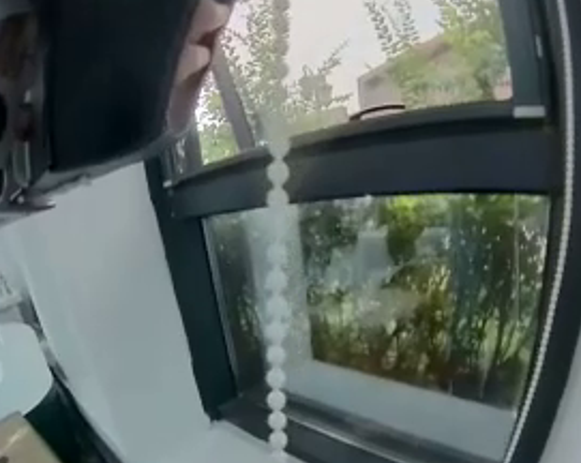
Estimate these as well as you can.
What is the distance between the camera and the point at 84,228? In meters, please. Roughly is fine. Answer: 0.62m.
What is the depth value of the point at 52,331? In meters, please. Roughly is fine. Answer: It's 1.16m away.
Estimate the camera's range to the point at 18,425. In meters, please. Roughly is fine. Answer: 0.65m from the camera.
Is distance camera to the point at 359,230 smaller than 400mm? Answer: no
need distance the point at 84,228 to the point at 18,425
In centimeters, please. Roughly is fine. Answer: ~65cm
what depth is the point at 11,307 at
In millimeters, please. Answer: Somewhere near 1773mm.
